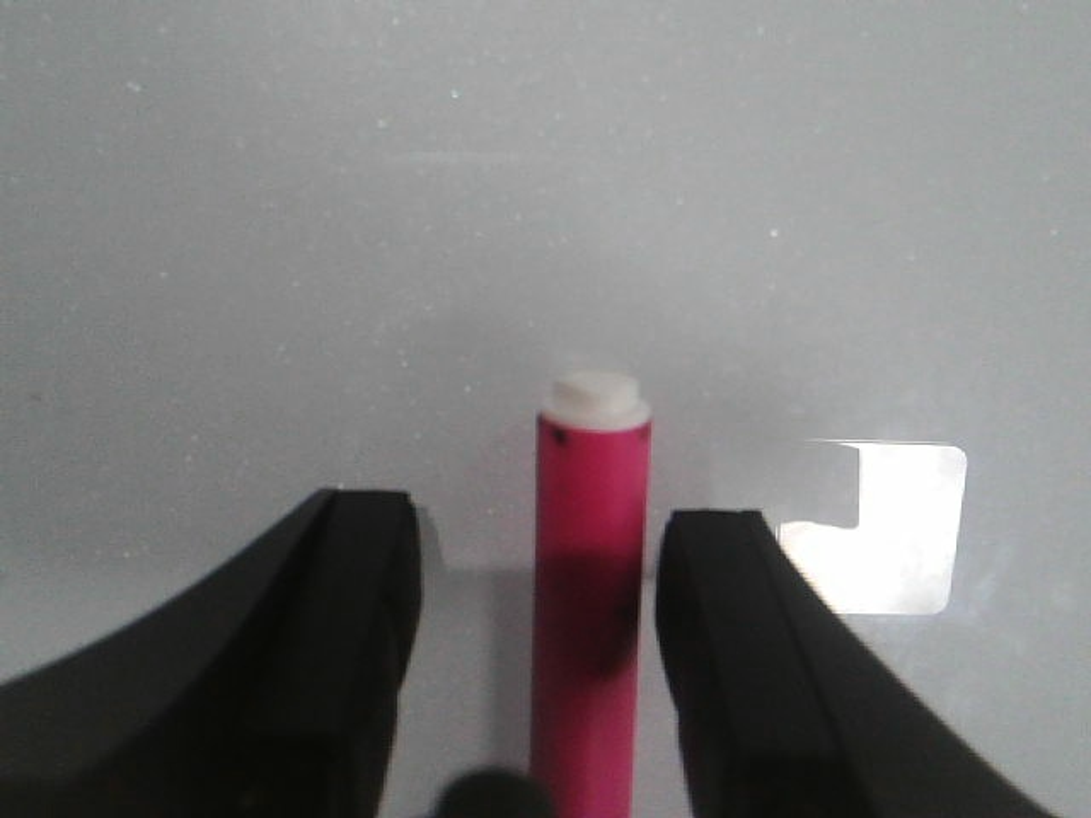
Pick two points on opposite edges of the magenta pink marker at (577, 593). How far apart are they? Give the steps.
Physical size ≈ 1.5 cm
Edge pixels: (534, 593), (641, 595)
Apparent size = √((641 - 534)² + (595 - 593)²) = 107 px
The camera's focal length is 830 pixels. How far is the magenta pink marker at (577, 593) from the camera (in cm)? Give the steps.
Depth = focal length · physical size / apparent size = 830 · 1.5 / 107 = 11.6 cm
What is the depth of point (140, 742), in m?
0.06
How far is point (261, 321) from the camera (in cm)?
11.7
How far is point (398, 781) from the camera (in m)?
0.13
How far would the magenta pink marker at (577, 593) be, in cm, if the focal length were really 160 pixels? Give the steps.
Depth = focal length · physical size / apparent size = 160 · 1.5 / 107 = 2.2 cm
